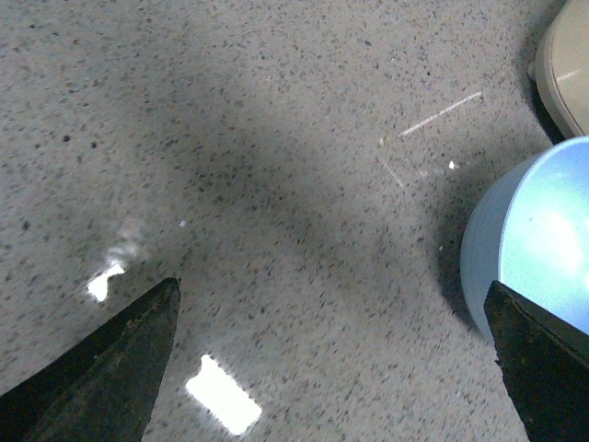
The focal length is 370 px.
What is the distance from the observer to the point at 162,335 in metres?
0.090

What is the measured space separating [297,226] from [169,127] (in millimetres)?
80

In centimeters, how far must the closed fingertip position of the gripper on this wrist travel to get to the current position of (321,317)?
9.5

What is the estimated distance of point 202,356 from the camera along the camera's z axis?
0.564 feet

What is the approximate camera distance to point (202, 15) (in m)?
0.187

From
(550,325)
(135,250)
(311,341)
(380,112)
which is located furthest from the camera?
(380,112)

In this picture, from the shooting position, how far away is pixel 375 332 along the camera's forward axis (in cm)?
20.1

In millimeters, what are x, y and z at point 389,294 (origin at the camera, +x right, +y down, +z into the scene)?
(54, 38, 206)

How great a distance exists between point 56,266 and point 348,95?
0.555 feet

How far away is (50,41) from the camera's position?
0.540 feet

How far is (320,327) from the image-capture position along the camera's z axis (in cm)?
19.2

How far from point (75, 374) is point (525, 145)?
280 mm

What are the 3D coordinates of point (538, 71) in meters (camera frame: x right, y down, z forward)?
(0.157, -0.099, 0.233)

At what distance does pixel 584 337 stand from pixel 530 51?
25.2cm

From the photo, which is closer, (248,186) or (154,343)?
(154,343)

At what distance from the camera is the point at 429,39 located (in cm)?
22.9

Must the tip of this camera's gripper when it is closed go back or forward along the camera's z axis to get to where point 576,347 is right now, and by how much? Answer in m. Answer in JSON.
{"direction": "back", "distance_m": 0.028}

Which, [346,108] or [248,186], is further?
[346,108]

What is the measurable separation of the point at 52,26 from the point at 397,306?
220 millimetres

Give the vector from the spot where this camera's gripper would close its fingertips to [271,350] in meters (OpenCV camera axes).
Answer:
(-0.021, 0.043, 0.081)

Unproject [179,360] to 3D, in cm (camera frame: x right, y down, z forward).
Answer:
(-5.3, 6.2, 16.8)

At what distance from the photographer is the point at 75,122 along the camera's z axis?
0.538ft

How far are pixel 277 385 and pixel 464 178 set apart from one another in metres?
0.165

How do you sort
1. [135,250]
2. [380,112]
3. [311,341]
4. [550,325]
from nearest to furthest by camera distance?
[550,325] → [135,250] → [311,341] → [380,112]

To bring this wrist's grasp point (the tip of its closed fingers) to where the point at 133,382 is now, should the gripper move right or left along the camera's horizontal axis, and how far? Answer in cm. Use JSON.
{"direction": "left", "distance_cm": 4.5}

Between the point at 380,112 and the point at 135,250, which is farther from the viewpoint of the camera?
the point at 380,112

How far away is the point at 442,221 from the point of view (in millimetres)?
221
